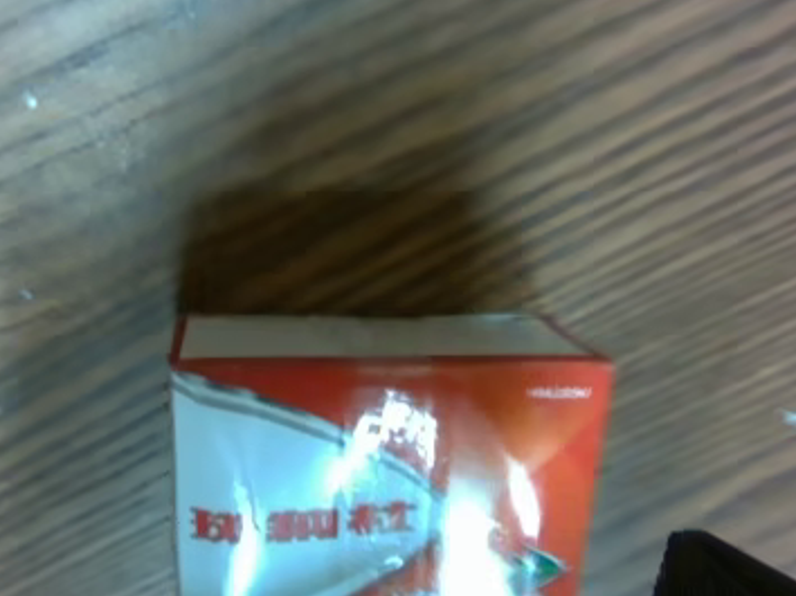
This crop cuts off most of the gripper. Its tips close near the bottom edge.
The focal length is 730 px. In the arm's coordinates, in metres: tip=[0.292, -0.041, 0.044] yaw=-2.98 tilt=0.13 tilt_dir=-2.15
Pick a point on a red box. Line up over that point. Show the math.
Red box: at (374, 534)
Spot straight below the gripper: (292, 524)
Error right in the picture ≈ 0.012 m
Error up in the picture ≈ -0.002 m
Picture right, in the arm's axes = (cos(yaw), sin(yaw)) = (cos(-2.98), sin(-2.98)) = (-0.987, -0.161)
Picture up, in the arm's axes = (-sin(yaw), cos(yaw)) = (0.161, -0.987)
Move = error right × picture right + error up × picture up = 0.012 × (-0.987, -0.161) + (-0.002) × (0.161, -0.987) = (-0.012, 0.000) m
Goal = tip + move = (0.292, -0.041) + (-0.012, 0.000) = (0.280, -0.041) m
Distance to move = √((-0.012)² + 0.000²) = 0.012 m
Already lined up (within 0.02 m)? 0.012 < 0.02, so yes
